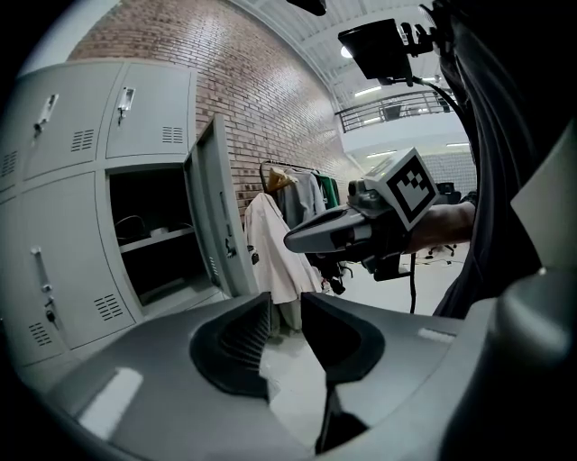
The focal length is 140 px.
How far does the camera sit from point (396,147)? ~3078 mm
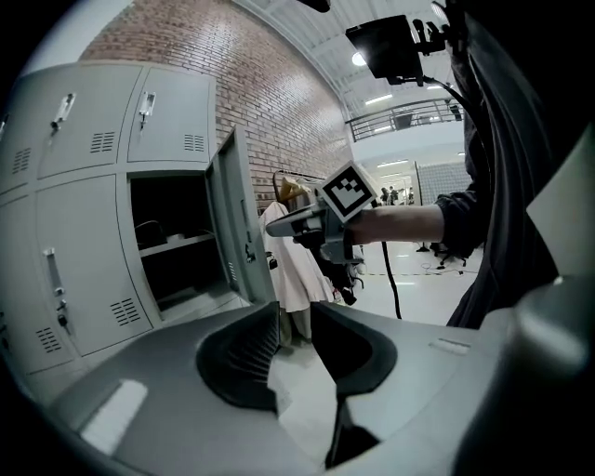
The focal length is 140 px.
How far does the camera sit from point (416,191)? ~3146 mm
